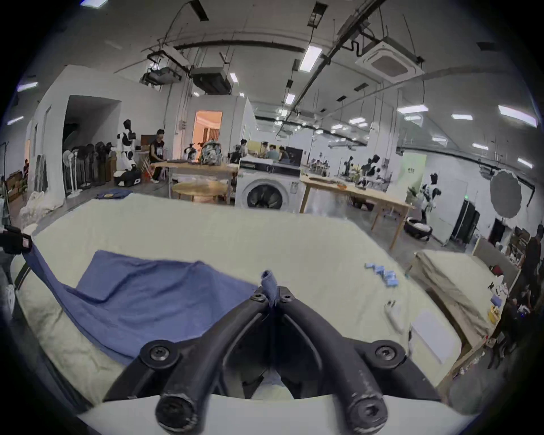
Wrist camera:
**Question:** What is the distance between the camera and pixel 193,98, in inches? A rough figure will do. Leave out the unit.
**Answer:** 187

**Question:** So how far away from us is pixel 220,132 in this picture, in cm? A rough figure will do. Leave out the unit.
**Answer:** 547

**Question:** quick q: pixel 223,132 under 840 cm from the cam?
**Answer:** yep

